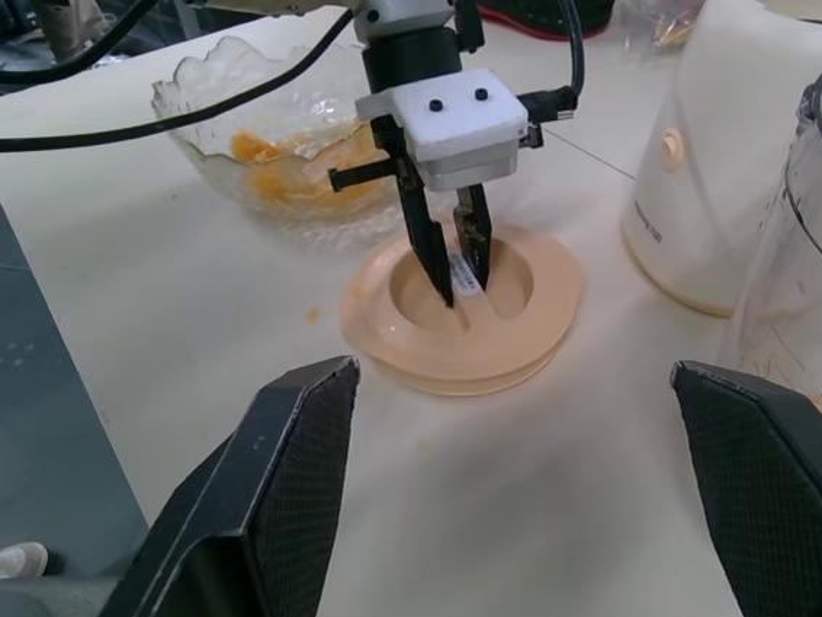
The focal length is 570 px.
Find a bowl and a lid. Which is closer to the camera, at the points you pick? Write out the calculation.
Bowl: at (278, 137), depth ≈ 44.7 cm
Lid: at (461, 318), depth ≈ 31.0 cm
Comparison: 31.0 < 44.7
Closer to the camera: lid
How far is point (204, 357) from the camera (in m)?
0.324
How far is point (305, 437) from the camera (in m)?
0.074
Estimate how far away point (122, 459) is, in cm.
28.6
